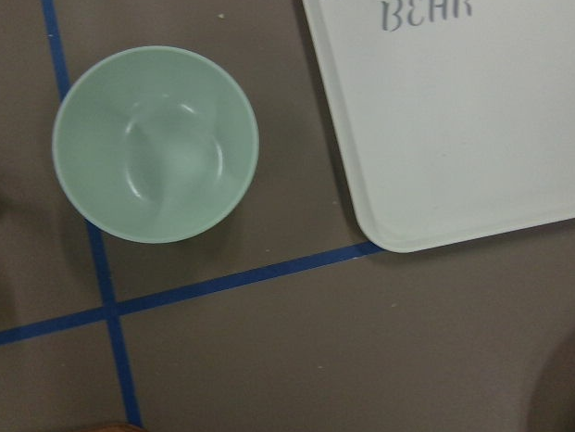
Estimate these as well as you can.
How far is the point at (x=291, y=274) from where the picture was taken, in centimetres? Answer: It's about 33.0 cm away.
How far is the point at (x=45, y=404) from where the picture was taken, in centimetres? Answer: It's about 31.5 cm away.
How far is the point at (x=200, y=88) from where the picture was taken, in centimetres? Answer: It's about 30.9 cm away.
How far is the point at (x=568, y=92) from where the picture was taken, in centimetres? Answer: It's about 35.0 cm away.
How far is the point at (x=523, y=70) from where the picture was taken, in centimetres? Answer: It's about 35.2 cm away.
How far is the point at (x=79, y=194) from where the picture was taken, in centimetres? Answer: It's about 28.5 cm away.
